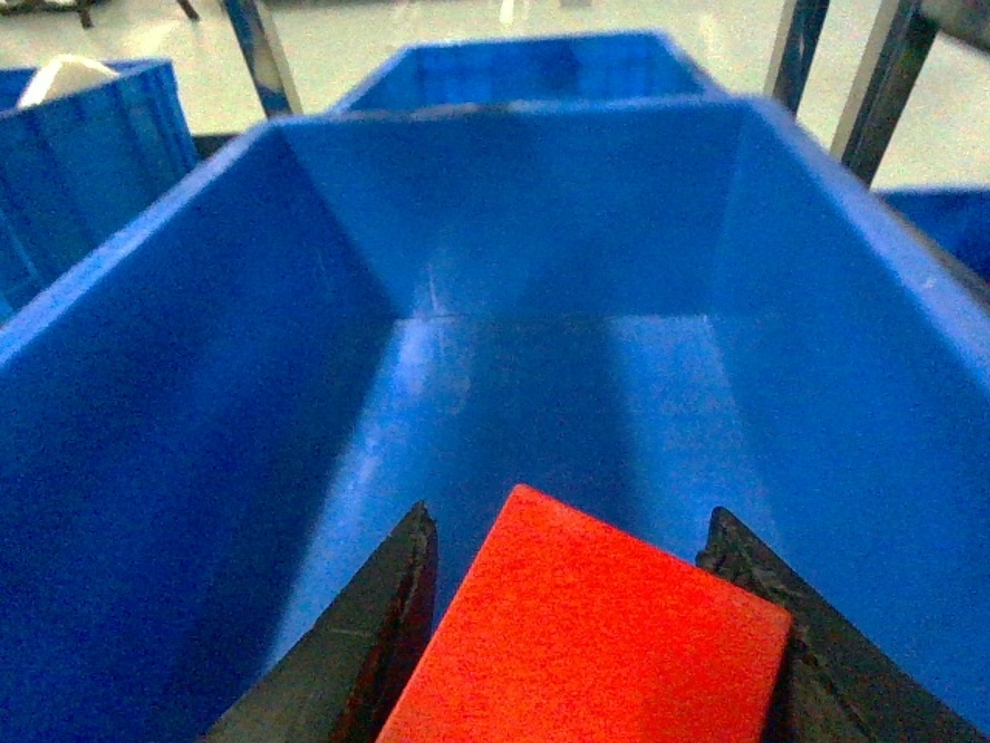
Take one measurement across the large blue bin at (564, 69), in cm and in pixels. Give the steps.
Physical size ≈ 33.0 cm
Endpoints: (364, 81), (693, 62)
Size in pixels = √((693 - 364)² + (81 - 62)²) = 330 px
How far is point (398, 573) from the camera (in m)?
0.075
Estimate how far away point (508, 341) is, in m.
0.493
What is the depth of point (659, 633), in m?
0.068
